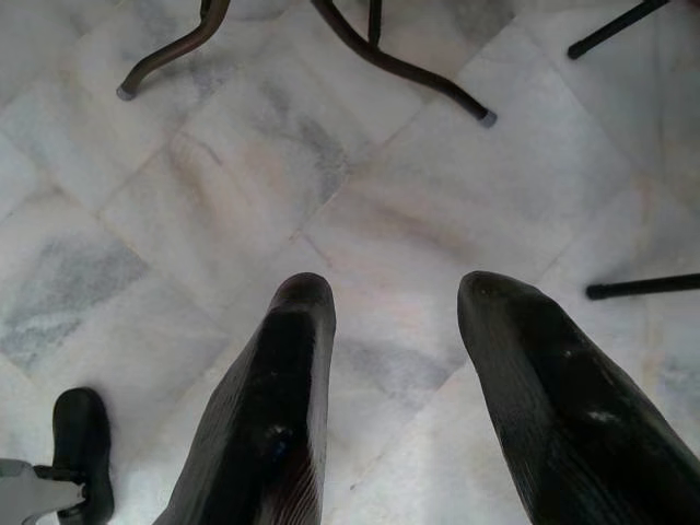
Operator: Can you estimate how far pixel (468, 500) is from pixel (419, 330) (millimeters)?
Robot: 246 mm.
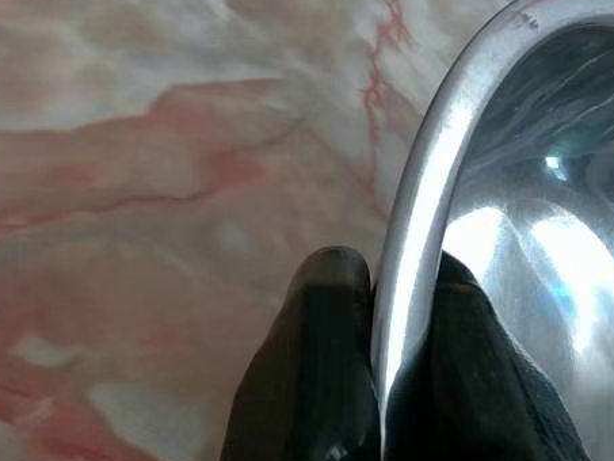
Operator: Can you estimate how far pixel (439, 368) is from pixel (606, 57) (millimeters)?
Robot: 90 mm.
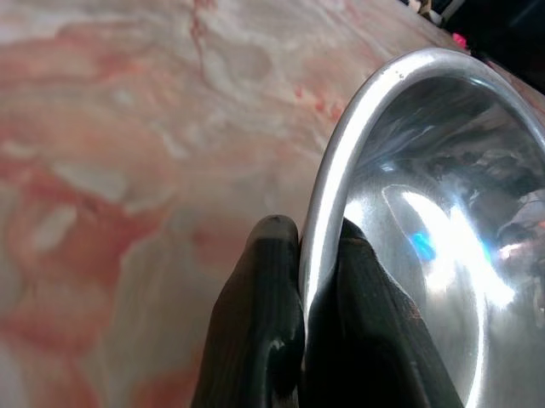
Operator: Can you estimate how far pixel (152, 115) is from pixel (191, 187) (millimeters)?
Robot: 60 mm.
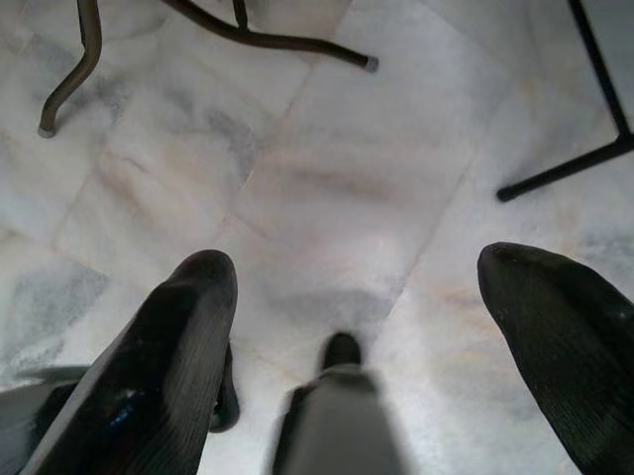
Operator: Can you estimate how far pixel (556, 414) is from pixel (410, 347) (millimeters)?
Robot: 592 mm.
